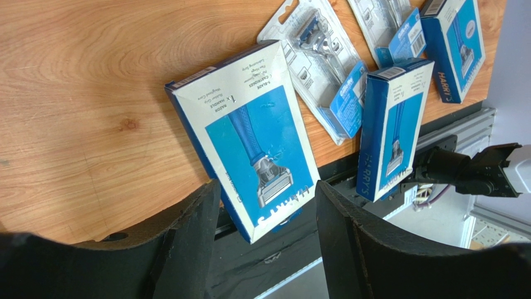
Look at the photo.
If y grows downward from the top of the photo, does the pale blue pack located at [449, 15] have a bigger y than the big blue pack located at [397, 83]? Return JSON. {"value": "no"}
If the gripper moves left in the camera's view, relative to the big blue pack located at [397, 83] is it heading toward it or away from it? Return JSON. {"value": "away from it"}
